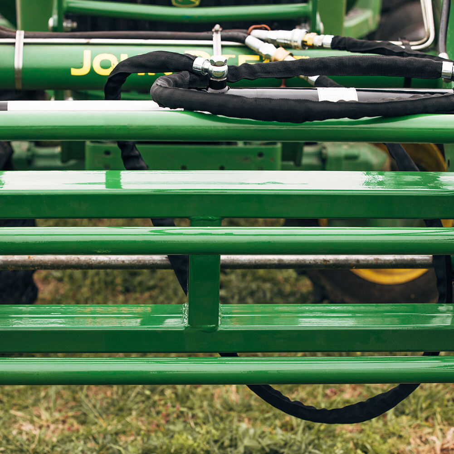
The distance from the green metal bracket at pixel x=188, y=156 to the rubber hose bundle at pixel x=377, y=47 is 1.8 feet.
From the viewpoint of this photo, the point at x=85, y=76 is 6.1 feet away.
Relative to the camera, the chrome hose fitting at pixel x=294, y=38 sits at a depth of 6.0 feet.
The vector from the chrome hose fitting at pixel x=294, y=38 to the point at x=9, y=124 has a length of 2.4 feet.
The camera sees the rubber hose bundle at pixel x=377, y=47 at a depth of 5.8 feet.
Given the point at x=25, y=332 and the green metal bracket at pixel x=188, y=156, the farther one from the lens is the green metal bracket at pixel x=188, y=156.
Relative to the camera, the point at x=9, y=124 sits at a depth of 4.6 feet.
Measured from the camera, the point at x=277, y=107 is 4.5 feet away.
